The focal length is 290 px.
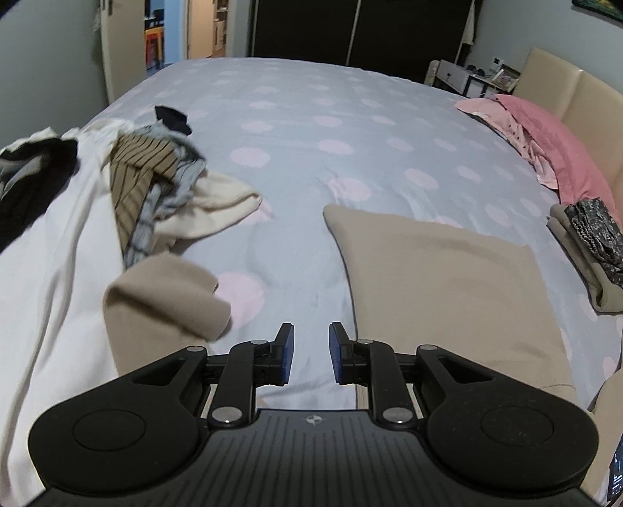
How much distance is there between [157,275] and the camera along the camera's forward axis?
21.1 centimetres

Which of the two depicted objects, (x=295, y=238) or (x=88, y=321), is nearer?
(x=88, y=321)

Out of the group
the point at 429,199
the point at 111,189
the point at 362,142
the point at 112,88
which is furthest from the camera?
the point at 112,88

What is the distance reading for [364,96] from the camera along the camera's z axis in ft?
2.711

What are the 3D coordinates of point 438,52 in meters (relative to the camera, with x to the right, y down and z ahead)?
(0.955, -1.624, 1.668)

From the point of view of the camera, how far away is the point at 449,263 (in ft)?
1.213

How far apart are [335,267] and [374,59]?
211.6cm

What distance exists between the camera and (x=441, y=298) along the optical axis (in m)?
0.326

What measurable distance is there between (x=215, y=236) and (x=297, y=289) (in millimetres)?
123

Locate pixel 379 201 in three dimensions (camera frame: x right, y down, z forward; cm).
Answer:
(10.2, -9.7, 44.5)

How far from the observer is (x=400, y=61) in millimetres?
1747

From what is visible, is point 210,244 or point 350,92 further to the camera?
point 350,92

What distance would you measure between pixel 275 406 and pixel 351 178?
37.3 cm

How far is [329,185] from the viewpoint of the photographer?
0.451 meters

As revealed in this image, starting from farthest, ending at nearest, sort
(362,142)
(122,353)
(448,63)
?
1. (448,63)
2. (362,142)
3. (122,353)

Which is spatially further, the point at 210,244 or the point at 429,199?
the point at 429,199

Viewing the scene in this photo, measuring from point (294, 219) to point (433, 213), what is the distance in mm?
234

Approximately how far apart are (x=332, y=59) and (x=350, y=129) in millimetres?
1658

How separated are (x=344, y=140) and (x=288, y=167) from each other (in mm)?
175

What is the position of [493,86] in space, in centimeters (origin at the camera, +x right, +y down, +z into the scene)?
(106.3, -105.4, 126.1)

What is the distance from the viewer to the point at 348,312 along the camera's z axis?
0.306 meters

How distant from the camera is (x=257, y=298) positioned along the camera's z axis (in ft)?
0.987

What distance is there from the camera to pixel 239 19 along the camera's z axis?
4.735ft
